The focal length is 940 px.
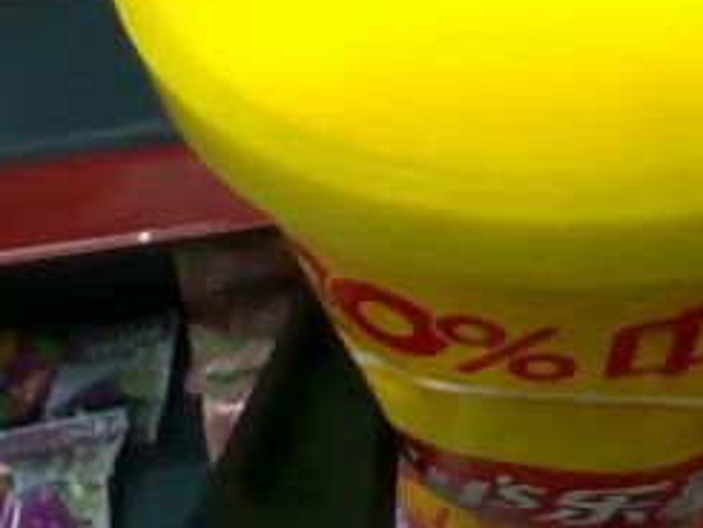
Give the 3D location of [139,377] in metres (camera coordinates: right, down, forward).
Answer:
(-0.176, 0.096, 0.822)

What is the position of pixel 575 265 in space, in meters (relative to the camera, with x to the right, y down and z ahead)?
(0.012, 0.000, 0.051)

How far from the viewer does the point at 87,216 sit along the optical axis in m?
0.40

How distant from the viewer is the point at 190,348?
2.720 ft

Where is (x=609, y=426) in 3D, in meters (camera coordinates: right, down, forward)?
(0.020, 0.013, 0.073)

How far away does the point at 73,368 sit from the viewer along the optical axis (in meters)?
0.84

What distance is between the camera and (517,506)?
3.51 inches

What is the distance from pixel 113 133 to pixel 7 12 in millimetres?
138

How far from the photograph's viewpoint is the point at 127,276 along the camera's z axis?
882mm

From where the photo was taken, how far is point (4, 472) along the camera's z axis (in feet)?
2.57

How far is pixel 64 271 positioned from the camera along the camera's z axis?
87.6cm

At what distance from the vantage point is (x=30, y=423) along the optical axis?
80.4 centimetres

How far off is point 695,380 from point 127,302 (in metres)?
0.85

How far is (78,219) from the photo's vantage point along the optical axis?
40.5 centimetres
